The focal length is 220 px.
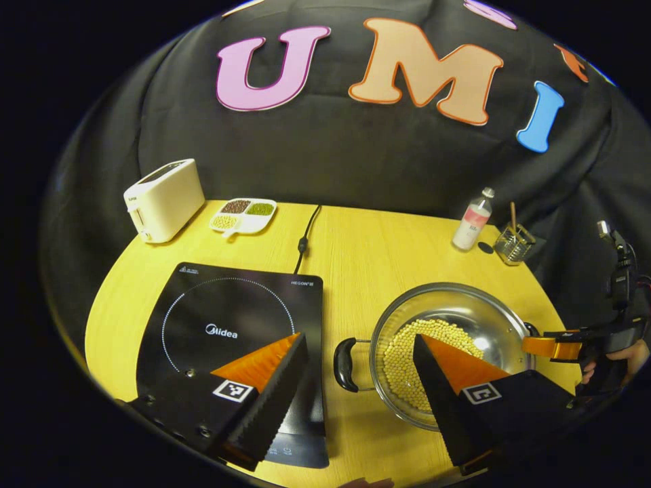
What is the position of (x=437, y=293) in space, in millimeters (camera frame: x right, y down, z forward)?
(160, 81, 276)

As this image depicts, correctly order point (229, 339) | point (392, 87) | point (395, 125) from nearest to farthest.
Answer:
point (229, 339)
point (392, 87)
point (395, 125)

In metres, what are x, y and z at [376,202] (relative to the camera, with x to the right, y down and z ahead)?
(0.135, -0.130, 0.571)

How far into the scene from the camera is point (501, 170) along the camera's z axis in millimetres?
429

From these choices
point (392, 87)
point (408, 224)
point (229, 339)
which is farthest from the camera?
point (408, 224)

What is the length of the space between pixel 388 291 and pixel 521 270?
1.418 feet

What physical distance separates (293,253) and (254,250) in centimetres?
8.3

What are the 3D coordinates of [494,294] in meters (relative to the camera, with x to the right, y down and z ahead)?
(0.362, 0.126, 0.354)

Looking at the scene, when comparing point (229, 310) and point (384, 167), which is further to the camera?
point (384, 167)

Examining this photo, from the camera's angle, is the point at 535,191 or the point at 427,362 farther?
the point at 535,191

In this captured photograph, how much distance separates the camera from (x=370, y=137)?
1.439ft

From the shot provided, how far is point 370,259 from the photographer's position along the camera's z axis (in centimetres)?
43.4

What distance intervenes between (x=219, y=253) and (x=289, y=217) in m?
0.21

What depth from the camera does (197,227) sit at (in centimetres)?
48.4

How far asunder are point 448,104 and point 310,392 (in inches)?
25.11

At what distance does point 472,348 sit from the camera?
24.0 centimetres

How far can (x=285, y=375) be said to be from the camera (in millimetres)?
97

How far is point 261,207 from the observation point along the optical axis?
54.9cm

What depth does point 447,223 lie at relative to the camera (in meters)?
0.57

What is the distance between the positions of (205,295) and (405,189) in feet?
1.74

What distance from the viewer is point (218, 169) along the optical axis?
525 millimetres

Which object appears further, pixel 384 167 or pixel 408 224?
pixel 408 224

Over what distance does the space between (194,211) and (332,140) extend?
412 mm
